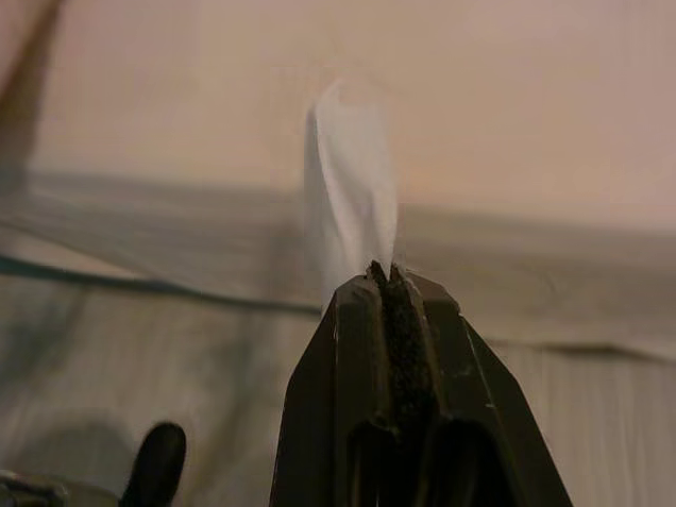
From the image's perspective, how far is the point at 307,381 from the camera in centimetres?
6.8

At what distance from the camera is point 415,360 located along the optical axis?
0.07m

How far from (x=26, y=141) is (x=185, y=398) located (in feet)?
1.54

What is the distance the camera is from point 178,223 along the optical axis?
0.36m

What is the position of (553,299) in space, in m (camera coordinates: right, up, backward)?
(0.200, -0.043, -0.403)

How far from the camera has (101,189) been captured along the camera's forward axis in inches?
13.17

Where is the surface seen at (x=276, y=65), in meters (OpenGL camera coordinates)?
(-0.048, 0.148, -0.340)

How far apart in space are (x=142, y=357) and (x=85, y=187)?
0.47m

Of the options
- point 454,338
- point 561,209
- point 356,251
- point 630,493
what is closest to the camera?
point 454,338

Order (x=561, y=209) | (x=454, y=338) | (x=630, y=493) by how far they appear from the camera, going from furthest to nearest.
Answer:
(x=630, y=493) > (x=561, y=209) > (x=454, y=338)

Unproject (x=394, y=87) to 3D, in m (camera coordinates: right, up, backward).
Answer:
(0.043, 0.125, -0.325)

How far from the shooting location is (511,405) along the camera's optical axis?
63 mm

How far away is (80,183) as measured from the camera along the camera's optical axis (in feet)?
1.09

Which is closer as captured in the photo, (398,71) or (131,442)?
(398,71)

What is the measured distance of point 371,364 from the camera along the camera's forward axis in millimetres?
66

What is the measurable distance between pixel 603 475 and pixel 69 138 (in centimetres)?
78.3

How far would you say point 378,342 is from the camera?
0.07 m

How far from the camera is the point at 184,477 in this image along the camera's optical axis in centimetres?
63.8

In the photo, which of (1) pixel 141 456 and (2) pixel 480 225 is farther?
(1) pixel 141 456

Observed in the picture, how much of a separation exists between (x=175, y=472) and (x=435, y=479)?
67.8 centimetres

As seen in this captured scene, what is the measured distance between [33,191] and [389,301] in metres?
0.37

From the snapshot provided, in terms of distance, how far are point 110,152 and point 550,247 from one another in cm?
33.4

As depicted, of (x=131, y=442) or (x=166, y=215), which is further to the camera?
(x=131, y=442)
